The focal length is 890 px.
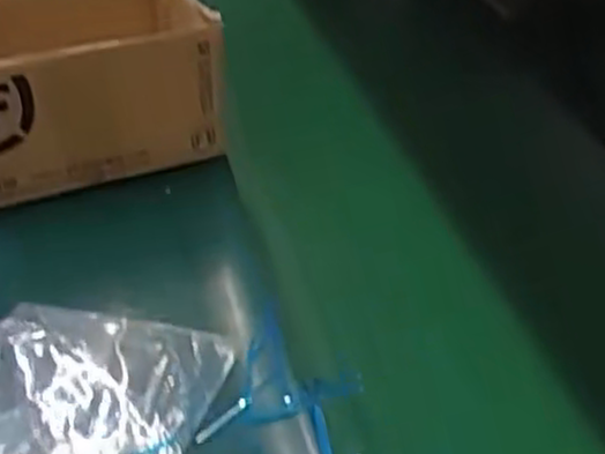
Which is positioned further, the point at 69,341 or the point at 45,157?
the point at 45,157

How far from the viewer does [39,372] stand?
1.387ft

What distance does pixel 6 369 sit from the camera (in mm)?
425

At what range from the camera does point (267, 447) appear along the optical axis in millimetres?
425

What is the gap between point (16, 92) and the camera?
0.545 metres

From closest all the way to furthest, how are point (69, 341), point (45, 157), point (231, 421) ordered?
point (231, 421)
point (69, 341)
point (45, 157)

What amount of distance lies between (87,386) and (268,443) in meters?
0.092

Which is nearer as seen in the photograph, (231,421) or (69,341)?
(231,421)

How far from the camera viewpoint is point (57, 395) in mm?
417

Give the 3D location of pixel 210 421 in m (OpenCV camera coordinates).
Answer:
(-0.044, 0.093, 0.420)

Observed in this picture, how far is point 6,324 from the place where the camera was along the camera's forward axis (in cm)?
44.8

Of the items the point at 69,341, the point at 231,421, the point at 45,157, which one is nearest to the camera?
the point at 231,421

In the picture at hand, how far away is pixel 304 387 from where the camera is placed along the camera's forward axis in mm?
445

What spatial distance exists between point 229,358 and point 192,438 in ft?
0.174

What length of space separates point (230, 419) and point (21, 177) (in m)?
0.250

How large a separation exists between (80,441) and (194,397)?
5.9cm

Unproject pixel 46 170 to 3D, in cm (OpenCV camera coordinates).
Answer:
(-17.1, -3.8, 58.1)

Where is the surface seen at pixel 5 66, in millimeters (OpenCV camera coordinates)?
(-182, -99, 533)

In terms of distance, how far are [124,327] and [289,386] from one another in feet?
0.320

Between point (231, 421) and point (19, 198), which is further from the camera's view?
point (19, 198)

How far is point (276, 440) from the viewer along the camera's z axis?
1.405 ft

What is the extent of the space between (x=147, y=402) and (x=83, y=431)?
0.041 meters

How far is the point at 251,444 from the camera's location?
1.388 ft
